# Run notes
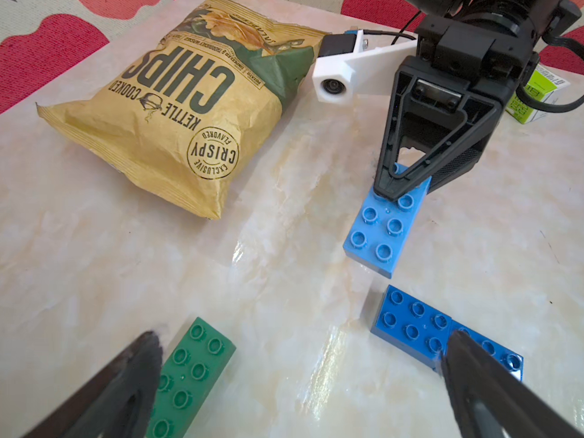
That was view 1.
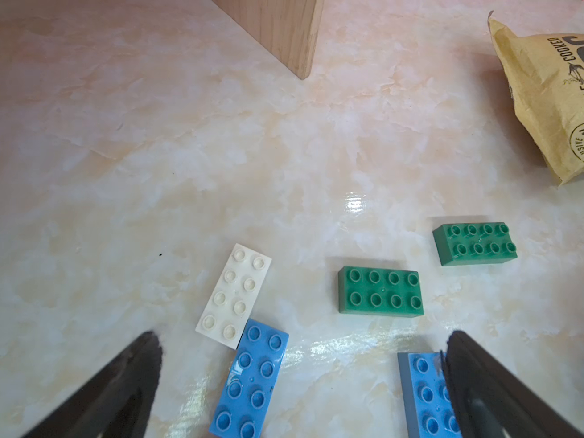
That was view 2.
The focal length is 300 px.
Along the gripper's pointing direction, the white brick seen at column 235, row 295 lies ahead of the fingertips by ten centimetres.
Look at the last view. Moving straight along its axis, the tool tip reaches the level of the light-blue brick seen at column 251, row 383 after six centimetres.
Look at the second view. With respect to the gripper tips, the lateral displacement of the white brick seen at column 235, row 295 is five centimetres left.
